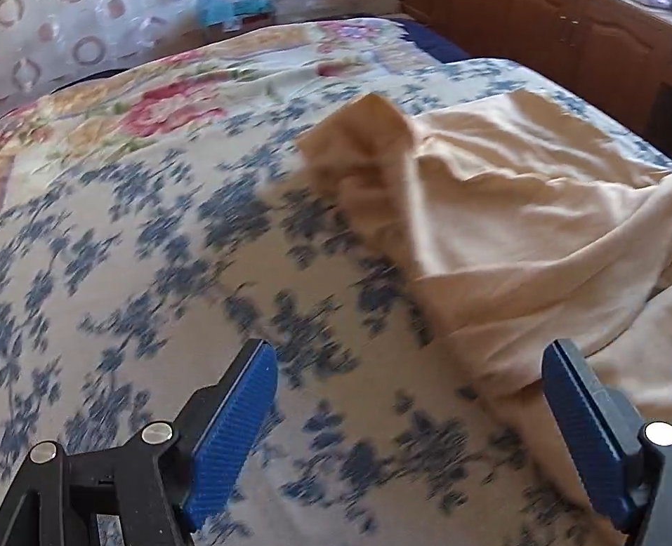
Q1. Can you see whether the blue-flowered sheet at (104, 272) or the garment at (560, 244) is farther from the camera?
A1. The blue-flowered sheet.

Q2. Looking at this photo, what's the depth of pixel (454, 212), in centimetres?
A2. 23.1 cm.

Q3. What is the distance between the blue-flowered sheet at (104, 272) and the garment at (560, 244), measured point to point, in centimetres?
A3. 27.0 cm.

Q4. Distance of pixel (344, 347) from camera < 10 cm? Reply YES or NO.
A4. NO.

